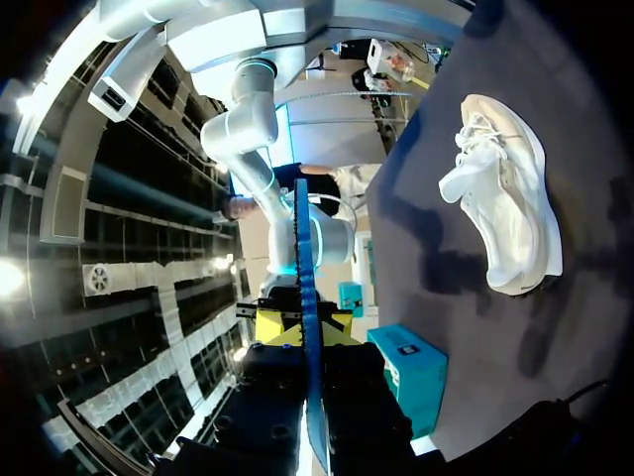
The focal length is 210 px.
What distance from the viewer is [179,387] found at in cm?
293.5

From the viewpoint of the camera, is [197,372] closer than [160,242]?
No

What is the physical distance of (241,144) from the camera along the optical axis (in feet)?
1.389

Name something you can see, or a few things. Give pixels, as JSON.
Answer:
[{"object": "insole", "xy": [302, 258]}]

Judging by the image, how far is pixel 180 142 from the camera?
3631 mm

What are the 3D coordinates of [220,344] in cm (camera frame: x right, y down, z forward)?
(-258.0, 276.5, 480.6)

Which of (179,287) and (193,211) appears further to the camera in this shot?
(193,211)

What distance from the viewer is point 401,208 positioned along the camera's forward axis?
0.667 metres

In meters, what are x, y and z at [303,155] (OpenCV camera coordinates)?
(-0.133, -0.995, 2.238)

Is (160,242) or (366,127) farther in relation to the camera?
(160,242)

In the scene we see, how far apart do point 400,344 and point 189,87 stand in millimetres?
6009

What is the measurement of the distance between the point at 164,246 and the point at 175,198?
42.30 inches

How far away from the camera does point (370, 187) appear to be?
991 mm

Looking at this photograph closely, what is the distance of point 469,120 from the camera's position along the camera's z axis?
192 millimetres

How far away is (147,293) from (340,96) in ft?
14.593

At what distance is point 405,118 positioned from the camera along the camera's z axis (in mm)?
1771

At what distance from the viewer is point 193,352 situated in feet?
12.124

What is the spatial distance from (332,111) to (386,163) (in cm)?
206.7
